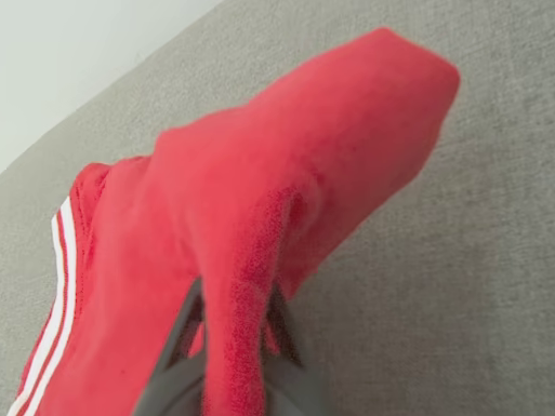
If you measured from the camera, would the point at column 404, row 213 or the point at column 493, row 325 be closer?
The point at column 493, row 325.
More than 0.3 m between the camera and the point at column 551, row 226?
No
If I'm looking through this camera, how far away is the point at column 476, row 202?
Roughly 0.143 m.
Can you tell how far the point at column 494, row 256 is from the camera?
Roughly 0.133 m.
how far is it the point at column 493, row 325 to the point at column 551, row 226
It's about 0.026 m.
